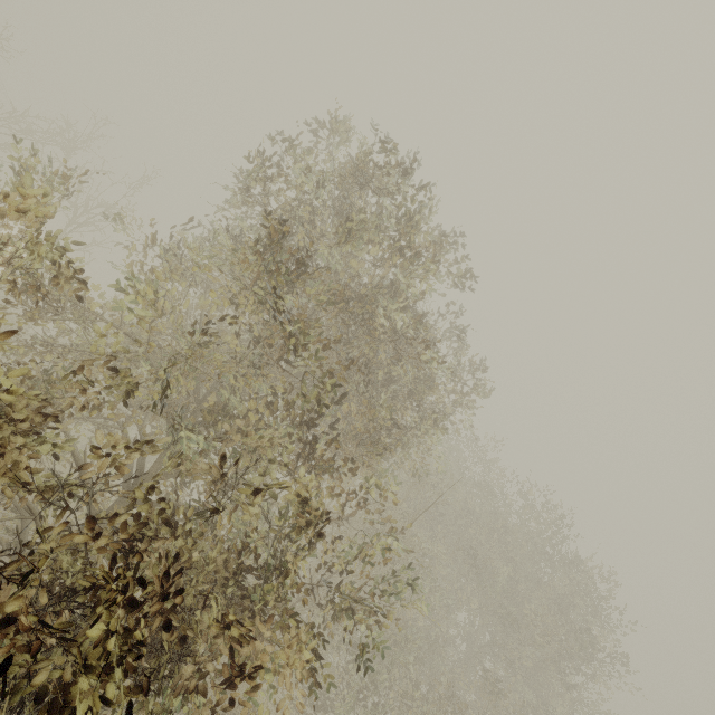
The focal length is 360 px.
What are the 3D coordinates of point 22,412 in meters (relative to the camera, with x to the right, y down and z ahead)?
(-3.14, 0.52, 3.36)

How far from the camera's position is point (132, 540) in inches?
119

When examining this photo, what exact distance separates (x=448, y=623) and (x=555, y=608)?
5.10m

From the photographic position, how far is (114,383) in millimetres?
3615

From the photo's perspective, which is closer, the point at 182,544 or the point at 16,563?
the point at 16,563

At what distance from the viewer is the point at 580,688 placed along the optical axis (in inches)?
535

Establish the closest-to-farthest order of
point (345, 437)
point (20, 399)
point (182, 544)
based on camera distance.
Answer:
point (20, 399) < point (182, 544) < point (345, 437)

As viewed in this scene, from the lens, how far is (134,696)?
7.18 ft

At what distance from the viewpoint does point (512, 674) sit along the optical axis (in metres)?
15.9

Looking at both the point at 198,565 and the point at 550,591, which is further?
the point at 550,591

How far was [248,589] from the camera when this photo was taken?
14.7 feet

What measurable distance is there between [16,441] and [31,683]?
1.72 metres

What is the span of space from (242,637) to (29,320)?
5.80m

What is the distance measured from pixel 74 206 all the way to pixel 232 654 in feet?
56.8

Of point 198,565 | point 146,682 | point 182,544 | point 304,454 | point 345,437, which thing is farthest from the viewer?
point 345,437

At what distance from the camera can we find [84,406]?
3537 millimetres

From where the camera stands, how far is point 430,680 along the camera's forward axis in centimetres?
1465

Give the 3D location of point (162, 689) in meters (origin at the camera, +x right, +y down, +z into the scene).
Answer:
(-2.10, 3.58, 3.85)

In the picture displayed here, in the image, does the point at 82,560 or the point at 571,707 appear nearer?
the point at 82,560

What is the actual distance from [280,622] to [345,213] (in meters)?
6.66

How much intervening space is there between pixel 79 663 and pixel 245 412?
361cm

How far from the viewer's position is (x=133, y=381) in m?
3.58

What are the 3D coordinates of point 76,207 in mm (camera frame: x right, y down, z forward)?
(-11206, -5993, 14258)
